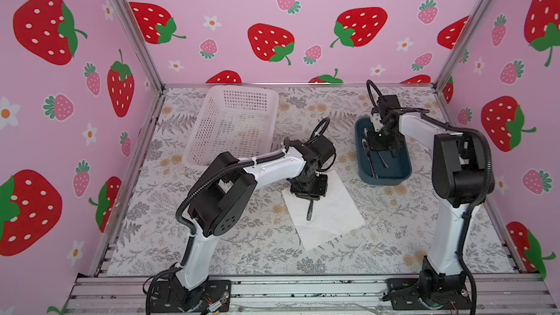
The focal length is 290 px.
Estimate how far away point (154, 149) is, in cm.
104.7
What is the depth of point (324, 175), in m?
0.85
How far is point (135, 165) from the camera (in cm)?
105.3
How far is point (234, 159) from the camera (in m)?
0.55
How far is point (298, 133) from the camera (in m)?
1.10
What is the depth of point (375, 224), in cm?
87.8
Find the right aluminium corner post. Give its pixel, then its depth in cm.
(479, 28), 103.6 cm
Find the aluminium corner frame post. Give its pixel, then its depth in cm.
(156, 64), 119.4 cm
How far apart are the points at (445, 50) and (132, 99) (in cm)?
121.0
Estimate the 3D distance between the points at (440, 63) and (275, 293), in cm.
103.9
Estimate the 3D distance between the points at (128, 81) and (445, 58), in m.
1.22
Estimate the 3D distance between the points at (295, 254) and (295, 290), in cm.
8.6
